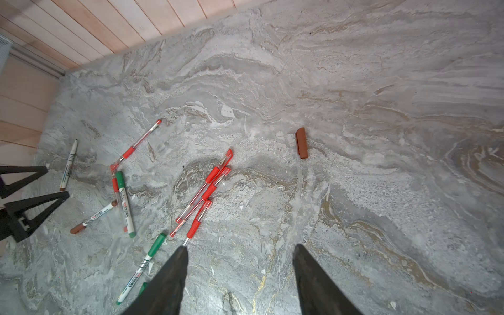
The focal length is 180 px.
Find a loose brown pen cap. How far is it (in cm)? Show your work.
Pixel: (301, 143)
Opposite edges: (299, 128), (303, 158)
Apparent span = sqrt((303 - 299)^2 + (158 - 128)^2) = 30 px
Real span ≈ 4.2 cm
Distance = focal length * real span / apparent span = 180 * 4.2 / 30 = 25.2 cm
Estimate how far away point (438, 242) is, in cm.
18.7
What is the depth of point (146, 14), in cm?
44.4
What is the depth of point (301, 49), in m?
0.299
